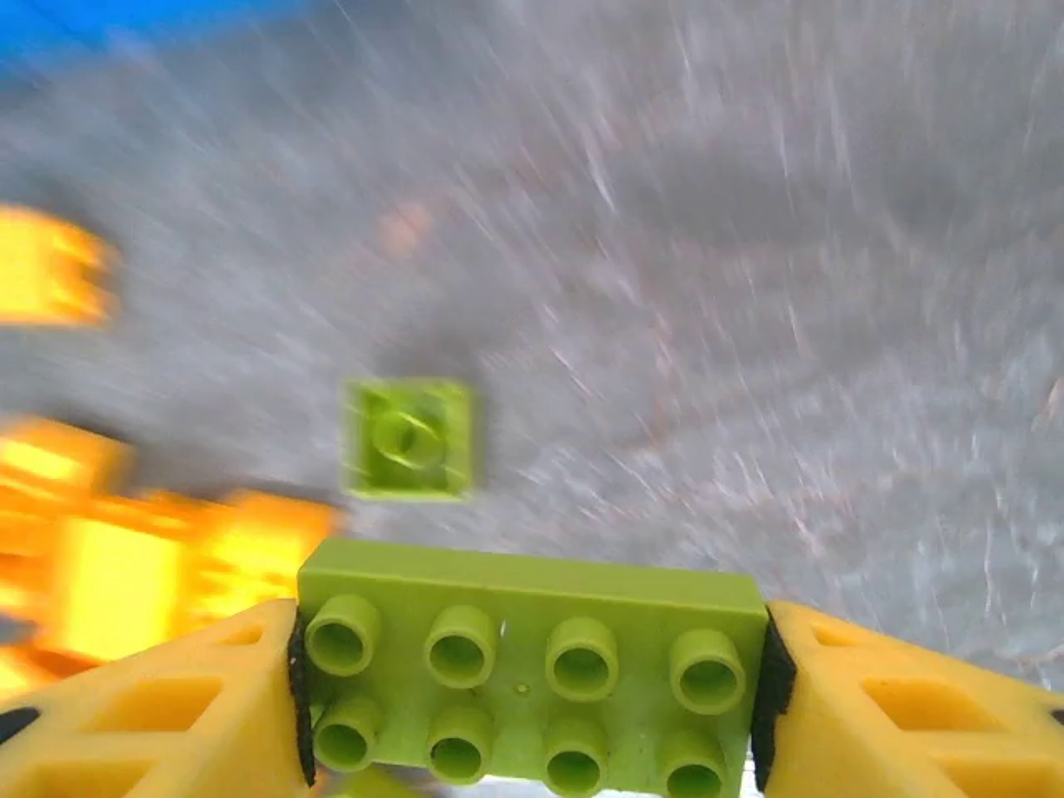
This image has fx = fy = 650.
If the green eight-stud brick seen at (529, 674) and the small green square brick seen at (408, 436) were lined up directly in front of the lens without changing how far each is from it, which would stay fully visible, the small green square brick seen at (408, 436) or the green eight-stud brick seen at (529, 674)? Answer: the green eight-stud brick
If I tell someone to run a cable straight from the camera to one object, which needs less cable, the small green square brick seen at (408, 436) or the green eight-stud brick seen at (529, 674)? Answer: the green eight-stud brick
